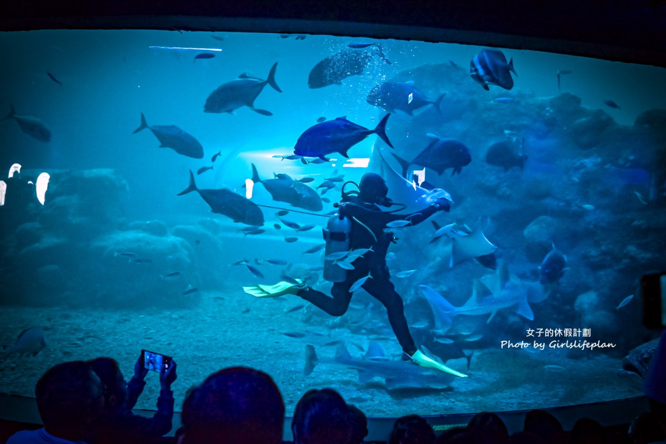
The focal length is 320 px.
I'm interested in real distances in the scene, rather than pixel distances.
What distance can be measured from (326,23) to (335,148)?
4.47 feet

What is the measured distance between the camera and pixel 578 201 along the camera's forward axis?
7367 millimetres

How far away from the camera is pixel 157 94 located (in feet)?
68.9

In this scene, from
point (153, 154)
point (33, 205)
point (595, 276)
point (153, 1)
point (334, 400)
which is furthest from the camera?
point (153, 154)

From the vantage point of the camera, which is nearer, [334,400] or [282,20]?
[334,400]

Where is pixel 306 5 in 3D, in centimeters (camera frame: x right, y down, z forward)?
(-27, -217, 321)

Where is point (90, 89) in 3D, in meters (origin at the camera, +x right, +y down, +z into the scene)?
(-15.80, -8.66, 20.98)

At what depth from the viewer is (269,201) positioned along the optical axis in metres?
23.0

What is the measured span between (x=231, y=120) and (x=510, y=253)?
759 inches

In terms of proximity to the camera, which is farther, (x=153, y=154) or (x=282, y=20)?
(x=153, y=154)

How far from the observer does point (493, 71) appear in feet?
10.3

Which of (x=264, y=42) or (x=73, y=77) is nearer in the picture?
(x=264, y=42)

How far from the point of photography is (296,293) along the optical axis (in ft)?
12.7

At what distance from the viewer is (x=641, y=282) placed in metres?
1.74

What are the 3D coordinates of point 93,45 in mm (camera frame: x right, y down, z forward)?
(-9069, -6712, 12203)

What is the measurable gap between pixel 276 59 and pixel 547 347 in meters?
12.9

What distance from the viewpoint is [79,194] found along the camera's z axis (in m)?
11.4

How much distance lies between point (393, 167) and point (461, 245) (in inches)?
167

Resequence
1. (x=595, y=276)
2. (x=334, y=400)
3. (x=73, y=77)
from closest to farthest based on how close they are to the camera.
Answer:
(x=334, y=400)
(x=595, y=276)
(x=73, y=77)

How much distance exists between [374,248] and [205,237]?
42.1ft

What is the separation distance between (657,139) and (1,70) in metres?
21.2

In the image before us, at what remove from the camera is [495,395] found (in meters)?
4.04

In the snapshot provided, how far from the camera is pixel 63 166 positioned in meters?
30.1
